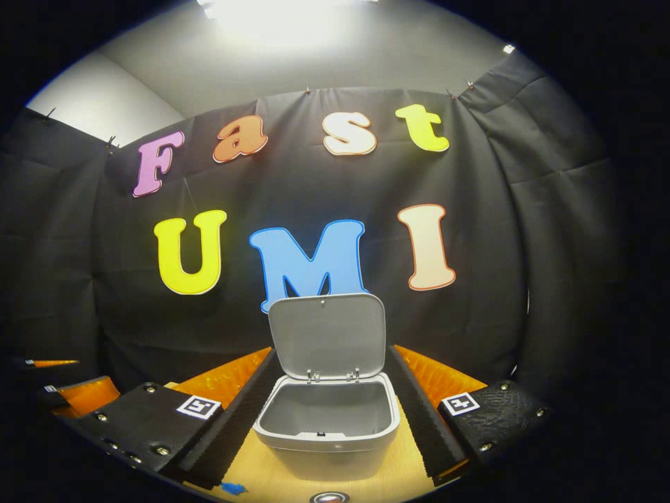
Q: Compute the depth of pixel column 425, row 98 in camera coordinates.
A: Around 29.0 inches
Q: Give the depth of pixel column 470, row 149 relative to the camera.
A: Around 27.5 inches
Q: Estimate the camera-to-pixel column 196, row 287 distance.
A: Around 23.2 inches
